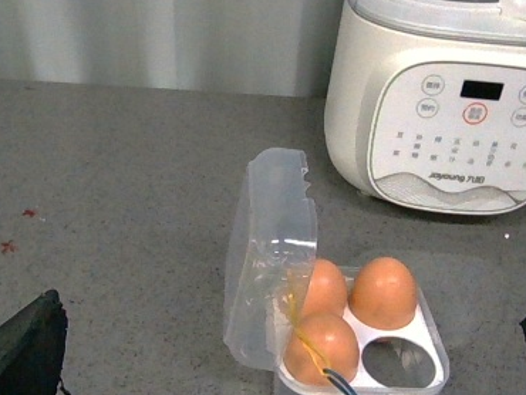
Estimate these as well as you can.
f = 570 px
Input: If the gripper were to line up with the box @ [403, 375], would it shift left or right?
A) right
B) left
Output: A) right
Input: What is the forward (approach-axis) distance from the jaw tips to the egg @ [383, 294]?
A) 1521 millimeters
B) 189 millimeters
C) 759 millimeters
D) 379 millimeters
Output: B) 189 millimeters
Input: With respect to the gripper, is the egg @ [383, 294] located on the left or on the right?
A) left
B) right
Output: B) right
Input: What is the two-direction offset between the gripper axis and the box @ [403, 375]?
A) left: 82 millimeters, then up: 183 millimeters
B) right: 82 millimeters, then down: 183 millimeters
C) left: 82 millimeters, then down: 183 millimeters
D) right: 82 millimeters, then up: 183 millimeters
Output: B) right: 82 millimeters, then down: 183 millimeters
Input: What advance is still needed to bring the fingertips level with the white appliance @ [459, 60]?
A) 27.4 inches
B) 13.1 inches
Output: B) 13.1 inches
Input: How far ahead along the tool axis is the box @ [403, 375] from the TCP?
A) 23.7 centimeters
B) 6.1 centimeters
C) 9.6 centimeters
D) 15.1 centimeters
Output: D) 15.1 centimeters
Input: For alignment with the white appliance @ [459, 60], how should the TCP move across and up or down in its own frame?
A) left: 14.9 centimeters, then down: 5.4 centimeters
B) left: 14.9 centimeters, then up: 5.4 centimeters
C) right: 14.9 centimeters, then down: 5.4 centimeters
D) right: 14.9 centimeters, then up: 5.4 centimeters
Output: C) right: 14.9 centimeters, then down: 5.4 centimeters
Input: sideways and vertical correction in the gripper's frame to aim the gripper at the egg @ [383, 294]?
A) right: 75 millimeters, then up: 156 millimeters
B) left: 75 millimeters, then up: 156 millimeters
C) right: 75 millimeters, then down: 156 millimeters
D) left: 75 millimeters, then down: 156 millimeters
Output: C) right: 75 millimeters, then down: 156 millimeters
